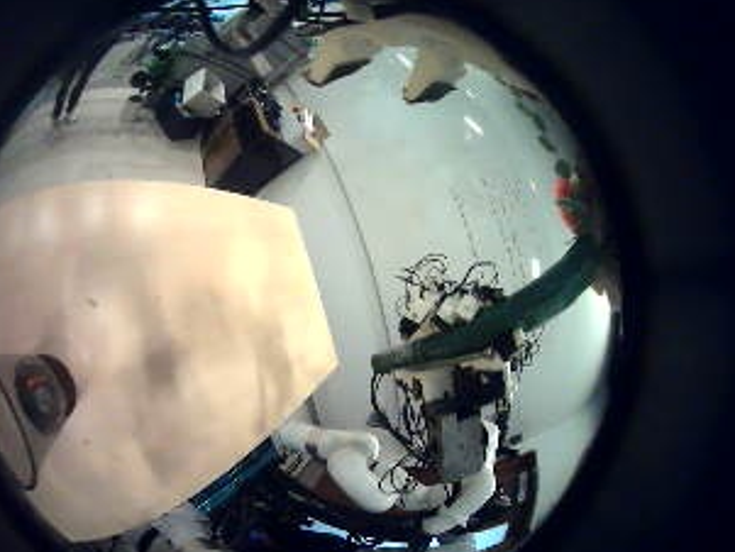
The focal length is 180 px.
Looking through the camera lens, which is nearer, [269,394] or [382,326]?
[269,394]

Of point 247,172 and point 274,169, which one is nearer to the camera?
point 247,172

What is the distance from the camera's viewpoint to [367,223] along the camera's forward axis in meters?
1.188

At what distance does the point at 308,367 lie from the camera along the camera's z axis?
0.587 meters

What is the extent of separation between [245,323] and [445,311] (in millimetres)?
449

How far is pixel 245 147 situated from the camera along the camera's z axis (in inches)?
35.49

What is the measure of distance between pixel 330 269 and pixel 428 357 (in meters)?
1.161

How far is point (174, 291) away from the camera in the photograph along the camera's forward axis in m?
0.230

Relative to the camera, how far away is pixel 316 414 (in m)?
1.392

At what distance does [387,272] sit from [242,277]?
2.893ft

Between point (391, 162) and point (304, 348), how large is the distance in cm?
117.7

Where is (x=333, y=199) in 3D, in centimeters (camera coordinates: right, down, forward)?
(-20.4, -53.4, 123.1)

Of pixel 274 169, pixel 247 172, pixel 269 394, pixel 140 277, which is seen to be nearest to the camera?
pixel 140 277

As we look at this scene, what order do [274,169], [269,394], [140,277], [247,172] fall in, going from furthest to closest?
[274,169]
[247,172]
[269,394]
[140,277]

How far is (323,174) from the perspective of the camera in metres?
1.232

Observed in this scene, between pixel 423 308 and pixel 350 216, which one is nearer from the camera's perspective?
pixel 423 308

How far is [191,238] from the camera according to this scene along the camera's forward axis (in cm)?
29.9

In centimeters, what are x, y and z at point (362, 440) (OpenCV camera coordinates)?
(2.6, 40.7, 36.0)

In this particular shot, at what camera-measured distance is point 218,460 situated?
174 mm

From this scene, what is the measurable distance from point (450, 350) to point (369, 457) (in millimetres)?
420

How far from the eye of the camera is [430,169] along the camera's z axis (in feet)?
3.504

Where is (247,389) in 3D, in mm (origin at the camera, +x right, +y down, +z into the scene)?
(-279, 285, 328)

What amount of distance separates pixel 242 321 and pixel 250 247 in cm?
23.7
